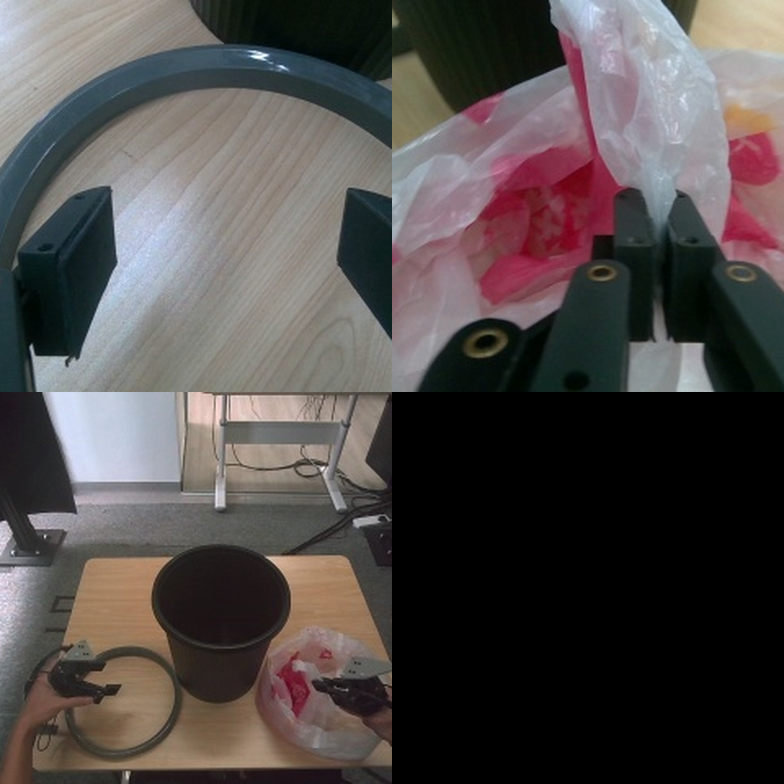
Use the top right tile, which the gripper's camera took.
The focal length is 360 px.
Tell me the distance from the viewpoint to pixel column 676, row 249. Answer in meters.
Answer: 0.075 meters
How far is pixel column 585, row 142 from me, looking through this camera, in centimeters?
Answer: 15.4 centimeters
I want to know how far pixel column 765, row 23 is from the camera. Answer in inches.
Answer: 12.7 inches
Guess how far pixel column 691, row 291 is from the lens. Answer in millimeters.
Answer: 75 millimeters
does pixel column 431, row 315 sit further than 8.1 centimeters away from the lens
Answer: Yes
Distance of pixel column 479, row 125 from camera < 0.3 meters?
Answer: Yes
